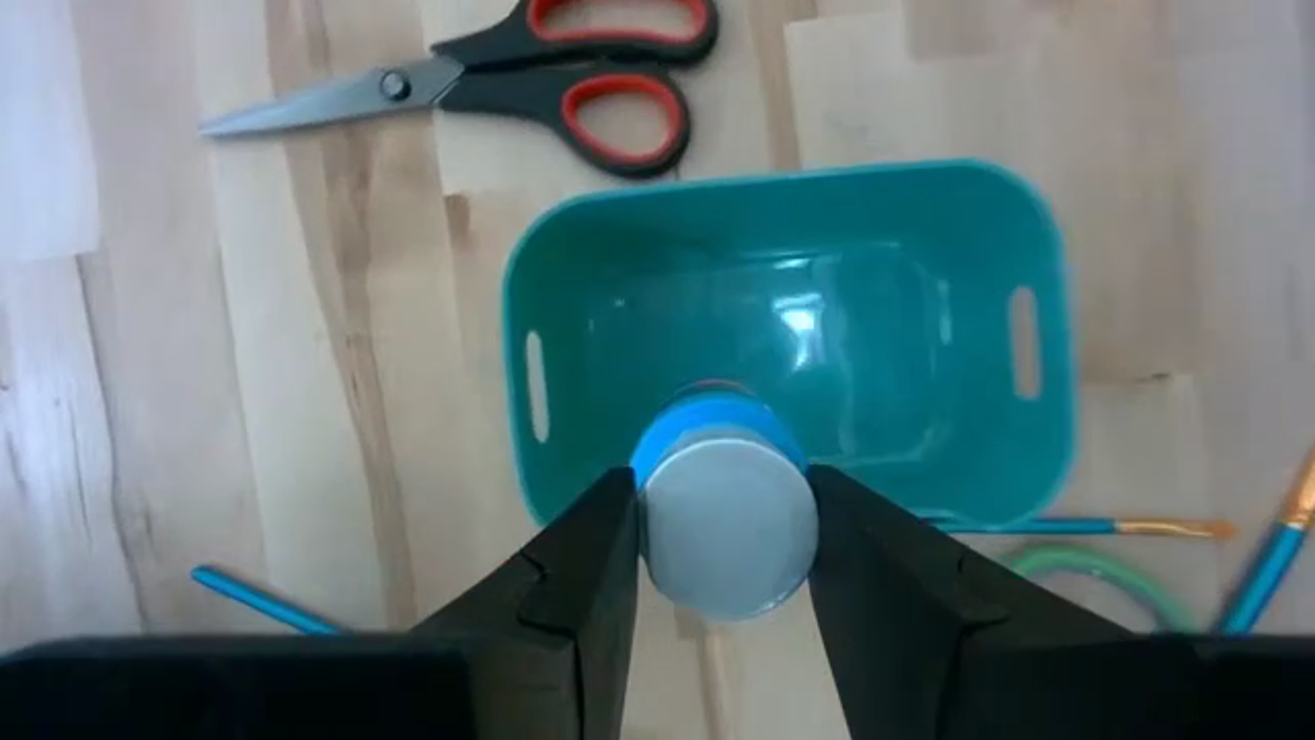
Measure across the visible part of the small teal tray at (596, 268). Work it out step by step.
True size ≈ 15.7 cm
Opposite edges: (504, 345), (1071, 345)
Size in pixels = 1071 − 504 = 567 px
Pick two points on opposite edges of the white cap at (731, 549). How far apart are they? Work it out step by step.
True size ≈ 2.8 cm
Opposite edges: (724, 429), (736, 620)
Size in pixels = √((736 − 724)² + (620 − 429)²) = 191 px
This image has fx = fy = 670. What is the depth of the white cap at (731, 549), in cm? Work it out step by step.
Distance = focal length × true size / size in pixels = 670 × 2.8 / 191 = 9.8 cm
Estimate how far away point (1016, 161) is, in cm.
23.7
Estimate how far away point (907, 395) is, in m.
0.237
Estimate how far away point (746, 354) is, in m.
0.240
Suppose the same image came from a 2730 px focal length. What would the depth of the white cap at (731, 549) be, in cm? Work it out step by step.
Distance = focal length × true size / size in pixels = 2730 × 2.8 / 191 = 40.0 cm
